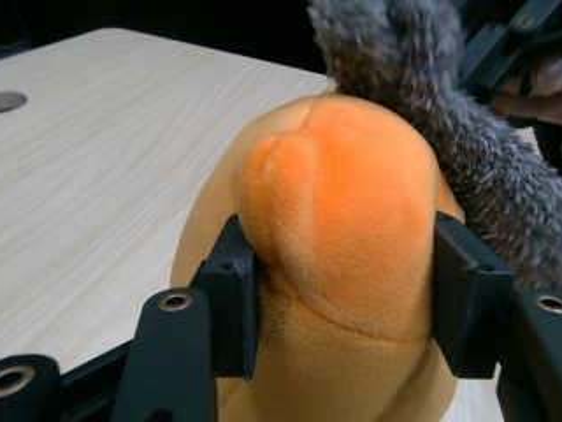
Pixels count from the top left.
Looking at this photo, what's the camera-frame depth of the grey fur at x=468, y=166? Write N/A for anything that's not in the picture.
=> 11.7 cm.
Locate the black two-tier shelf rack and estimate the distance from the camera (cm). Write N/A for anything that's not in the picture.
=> N/A
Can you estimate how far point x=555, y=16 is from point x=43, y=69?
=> 48.5 cm.
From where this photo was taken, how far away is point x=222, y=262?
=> 7.5 cm.
